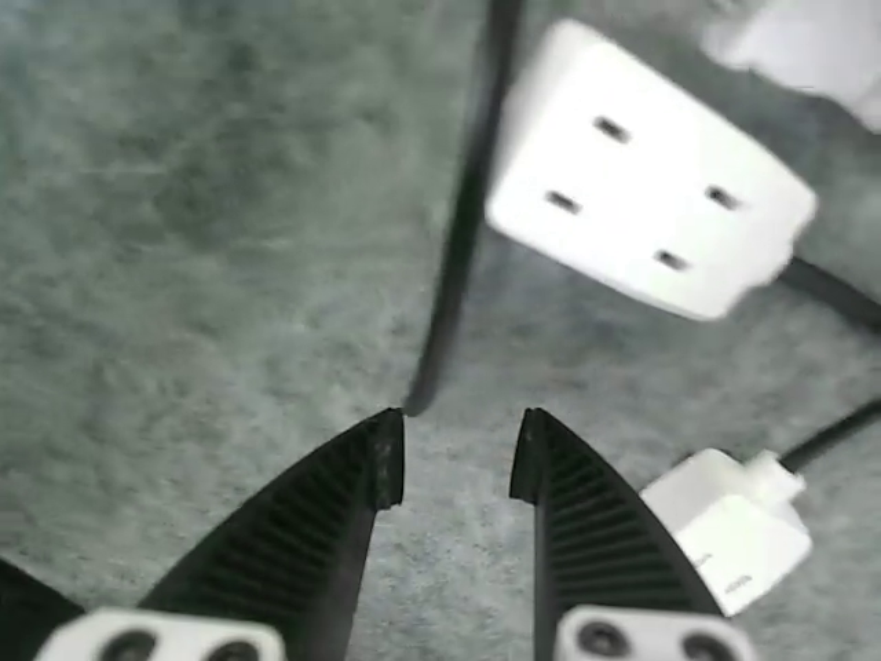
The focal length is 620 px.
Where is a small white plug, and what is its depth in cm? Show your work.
Location: (730, 515)
Edge pixels: (698, 455), (784, 574)
Size in the image = √((784 - 698)² + (574 - 455)²) = 147 px
Real size ≈ 3.8 cm
Depth = focal length · real size / size in the image = 620 · 3.8 / 147 = 16.0 cm
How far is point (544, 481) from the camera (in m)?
0.107
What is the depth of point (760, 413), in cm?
15.2
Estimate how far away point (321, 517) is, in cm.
9.8
